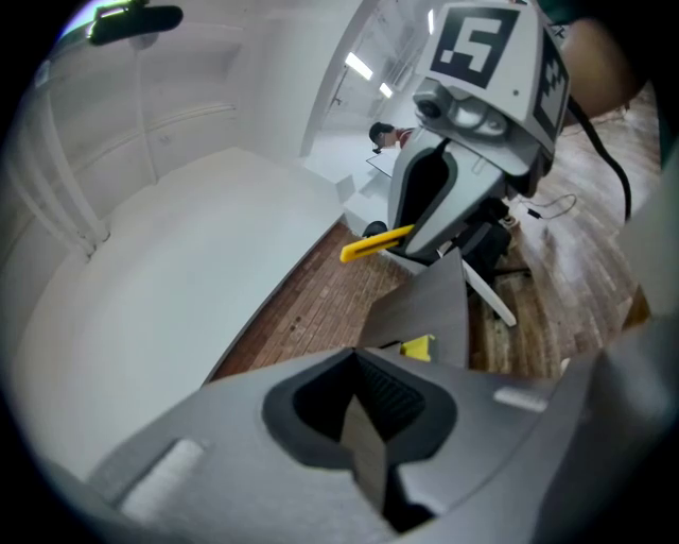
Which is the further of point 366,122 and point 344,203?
point 366,122

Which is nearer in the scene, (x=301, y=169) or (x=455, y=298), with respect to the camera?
(x=455, y=298)

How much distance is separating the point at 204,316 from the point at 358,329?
3.203 feet

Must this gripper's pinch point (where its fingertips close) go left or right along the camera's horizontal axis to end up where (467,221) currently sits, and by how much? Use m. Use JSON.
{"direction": "right", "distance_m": 0.080}

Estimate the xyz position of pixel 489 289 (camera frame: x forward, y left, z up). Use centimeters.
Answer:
(69.2, -79.0, -10.5)

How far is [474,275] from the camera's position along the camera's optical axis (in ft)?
2.218

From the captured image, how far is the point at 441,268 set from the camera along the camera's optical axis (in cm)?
71.4

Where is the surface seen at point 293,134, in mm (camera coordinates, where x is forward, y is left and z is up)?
(1183, 471, 1259)

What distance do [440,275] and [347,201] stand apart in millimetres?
1158

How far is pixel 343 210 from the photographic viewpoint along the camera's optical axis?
4.871 ft

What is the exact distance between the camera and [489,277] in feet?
2.569

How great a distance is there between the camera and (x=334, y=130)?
9.065 feet

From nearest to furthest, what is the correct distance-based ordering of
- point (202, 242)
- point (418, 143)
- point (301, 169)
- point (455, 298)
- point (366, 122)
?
point (418, 143) → point (455, 298) → point (202, 242) → point (301, 169) → point (366, 122)

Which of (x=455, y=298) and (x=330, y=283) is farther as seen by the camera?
(x=330, y=283)

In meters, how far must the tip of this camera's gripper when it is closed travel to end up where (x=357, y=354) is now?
0.008

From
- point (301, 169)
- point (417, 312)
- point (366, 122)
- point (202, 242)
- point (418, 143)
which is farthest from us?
point (366, 122)

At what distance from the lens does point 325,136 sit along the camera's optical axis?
2.360 meters

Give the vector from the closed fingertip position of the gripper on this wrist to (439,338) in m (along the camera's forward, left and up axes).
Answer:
(0.378, -0.326, -0.185)

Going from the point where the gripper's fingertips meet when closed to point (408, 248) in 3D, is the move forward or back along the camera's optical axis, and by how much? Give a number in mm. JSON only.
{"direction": "forward", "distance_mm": 24}

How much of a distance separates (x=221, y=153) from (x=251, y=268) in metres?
1.545

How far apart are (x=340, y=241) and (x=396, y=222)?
134.1 centimetres

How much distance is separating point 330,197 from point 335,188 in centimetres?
11.1

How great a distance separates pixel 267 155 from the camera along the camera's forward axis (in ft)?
4.676

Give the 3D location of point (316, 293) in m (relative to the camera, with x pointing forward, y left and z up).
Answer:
(1.141, 0.199, -0.170)

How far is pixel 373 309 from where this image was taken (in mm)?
1173

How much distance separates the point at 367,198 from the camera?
5.603ft

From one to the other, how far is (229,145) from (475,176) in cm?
237.5
